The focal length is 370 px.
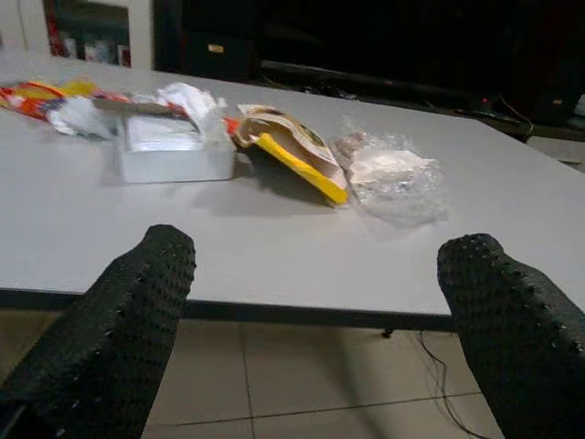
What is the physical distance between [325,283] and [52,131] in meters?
0.356

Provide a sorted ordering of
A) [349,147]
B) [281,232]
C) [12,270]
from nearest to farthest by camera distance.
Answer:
[12,270], [281,232], [349,147]

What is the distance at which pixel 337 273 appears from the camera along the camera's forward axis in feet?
0.874

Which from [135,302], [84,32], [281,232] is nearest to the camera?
[135,302]

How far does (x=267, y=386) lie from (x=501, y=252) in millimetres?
965

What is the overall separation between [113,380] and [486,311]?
0.245ft

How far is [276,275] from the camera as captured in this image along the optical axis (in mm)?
253

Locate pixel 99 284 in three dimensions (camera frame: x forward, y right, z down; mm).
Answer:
(69, -36, 13)

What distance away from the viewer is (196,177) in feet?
1.171

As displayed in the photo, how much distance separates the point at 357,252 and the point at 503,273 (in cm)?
21.9

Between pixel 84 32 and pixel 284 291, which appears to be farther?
pixel 84 32

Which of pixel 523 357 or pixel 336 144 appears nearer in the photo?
pixel 523 357

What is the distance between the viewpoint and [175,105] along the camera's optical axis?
1.320 ft

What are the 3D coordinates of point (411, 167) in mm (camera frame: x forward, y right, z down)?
(392, 127, -50)

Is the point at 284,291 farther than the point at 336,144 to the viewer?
No

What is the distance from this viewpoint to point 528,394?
0.067 meters

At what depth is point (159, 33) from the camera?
1.190 meters

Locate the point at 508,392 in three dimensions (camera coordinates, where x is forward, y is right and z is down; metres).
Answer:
(0.072, 0.042, 0.035)

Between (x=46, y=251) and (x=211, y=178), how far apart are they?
0.527 ft

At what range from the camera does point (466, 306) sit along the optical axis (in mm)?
89

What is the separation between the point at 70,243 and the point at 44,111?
0.830 ft

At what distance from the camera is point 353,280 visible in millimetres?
263

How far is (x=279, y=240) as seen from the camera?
29.2cm
